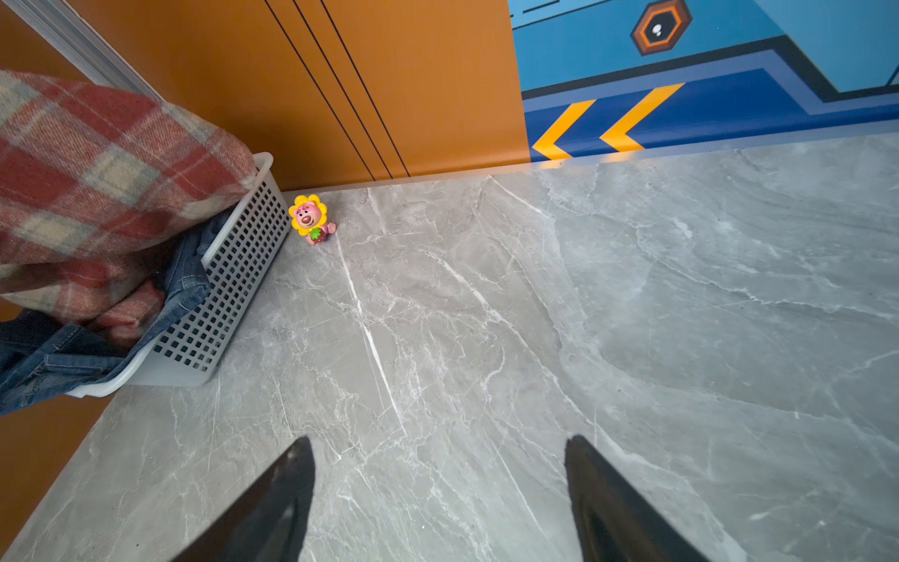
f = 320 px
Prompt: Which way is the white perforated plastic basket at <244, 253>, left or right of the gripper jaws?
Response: left

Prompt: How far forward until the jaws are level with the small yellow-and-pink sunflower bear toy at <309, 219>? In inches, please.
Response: 15.2

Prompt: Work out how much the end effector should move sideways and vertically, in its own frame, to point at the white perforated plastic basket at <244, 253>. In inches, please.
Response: 10.5 left, 3.6 down

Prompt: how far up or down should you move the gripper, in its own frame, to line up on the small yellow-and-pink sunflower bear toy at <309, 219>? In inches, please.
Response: 2.2 down

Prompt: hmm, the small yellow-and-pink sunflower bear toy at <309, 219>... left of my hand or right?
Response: left

